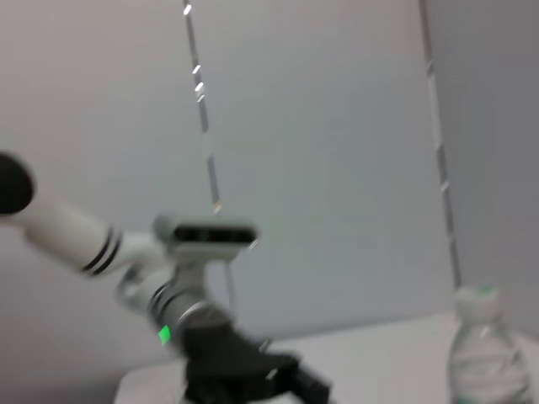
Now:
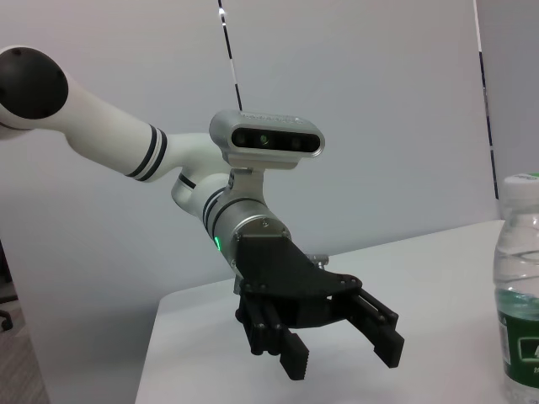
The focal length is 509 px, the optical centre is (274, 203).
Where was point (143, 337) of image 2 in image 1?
out of view
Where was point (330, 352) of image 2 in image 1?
out of view
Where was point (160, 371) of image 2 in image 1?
out of view
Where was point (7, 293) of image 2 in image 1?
out of view
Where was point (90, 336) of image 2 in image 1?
out of view
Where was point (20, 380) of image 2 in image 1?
out of view
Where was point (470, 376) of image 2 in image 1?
out of view
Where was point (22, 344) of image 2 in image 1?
out of view
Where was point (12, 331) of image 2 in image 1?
out of view
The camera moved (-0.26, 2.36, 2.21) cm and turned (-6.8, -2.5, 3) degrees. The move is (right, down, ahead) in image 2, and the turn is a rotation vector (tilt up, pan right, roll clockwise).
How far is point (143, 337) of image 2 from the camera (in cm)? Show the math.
Same point in image 1: out of view, so can't triangulate
Estimated depth ≈ 86.2 cm
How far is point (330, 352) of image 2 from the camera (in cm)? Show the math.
Same point in image 1: out of view, so can't triangulate
Estimated depth ≈ 54.1 cm
